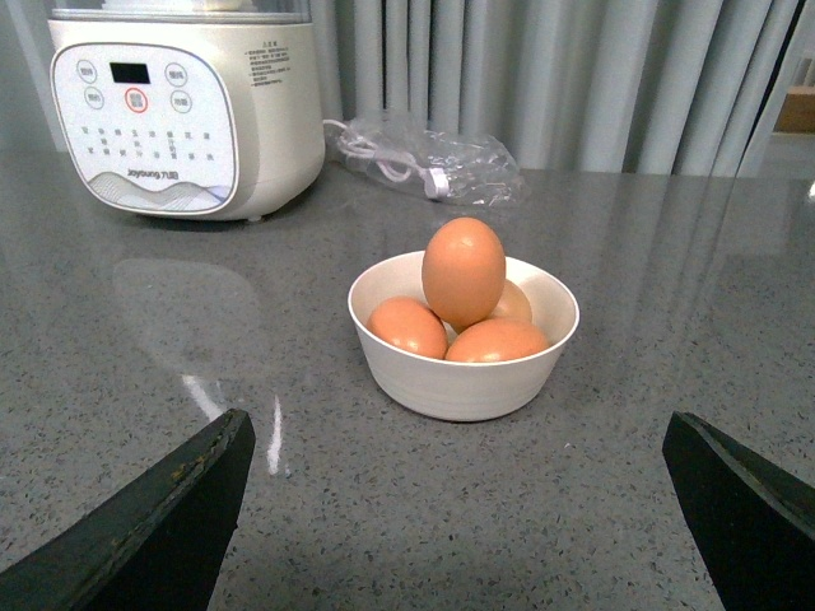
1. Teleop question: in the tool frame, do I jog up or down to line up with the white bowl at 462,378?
down
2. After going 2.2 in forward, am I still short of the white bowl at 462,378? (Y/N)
Y
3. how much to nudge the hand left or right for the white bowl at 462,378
0.6 in right
